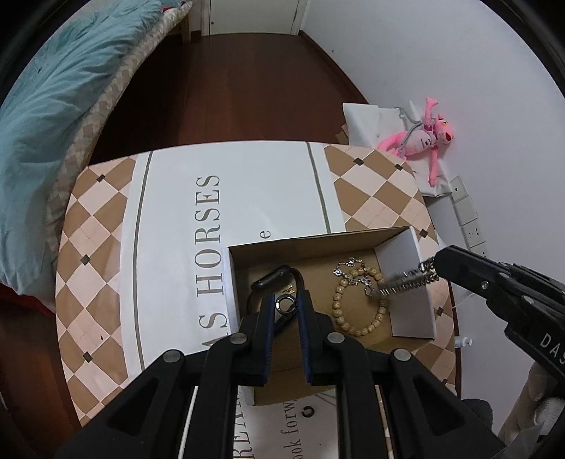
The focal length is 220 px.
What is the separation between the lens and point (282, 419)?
175 mm

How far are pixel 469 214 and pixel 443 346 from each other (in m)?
0.616

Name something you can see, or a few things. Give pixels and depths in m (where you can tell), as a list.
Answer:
- silver flower chain (338, 272)
- silver ring (286, 304)
- table (177, 230): 0.223 m
- wooden bead bracelet (357, 330)
- black smartwatch (274, 279): 0.192 m
- open cardboard box (406, 247): 0.200 m

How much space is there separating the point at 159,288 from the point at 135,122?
1057mm

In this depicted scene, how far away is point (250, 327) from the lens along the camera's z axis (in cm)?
9.2

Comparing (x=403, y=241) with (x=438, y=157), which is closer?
(x=403, y=241)

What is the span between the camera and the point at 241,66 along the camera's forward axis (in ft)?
3.449

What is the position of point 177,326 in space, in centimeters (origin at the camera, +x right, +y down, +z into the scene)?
(-11.0, 8.9, 19.1)

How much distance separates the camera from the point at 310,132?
0.921m

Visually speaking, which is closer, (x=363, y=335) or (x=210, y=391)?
(x=210, y=391)

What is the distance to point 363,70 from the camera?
36.30 inches

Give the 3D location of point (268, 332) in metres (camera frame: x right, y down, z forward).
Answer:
(-0.007, 0.040, 0.088)

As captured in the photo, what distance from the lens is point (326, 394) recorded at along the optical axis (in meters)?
0.192

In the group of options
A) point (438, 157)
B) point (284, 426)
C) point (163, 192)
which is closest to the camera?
point (284, 426)

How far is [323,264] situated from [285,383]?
0.437 feet

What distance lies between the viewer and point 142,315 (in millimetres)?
186

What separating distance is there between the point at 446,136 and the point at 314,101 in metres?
0.750

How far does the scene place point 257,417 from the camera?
172 mm
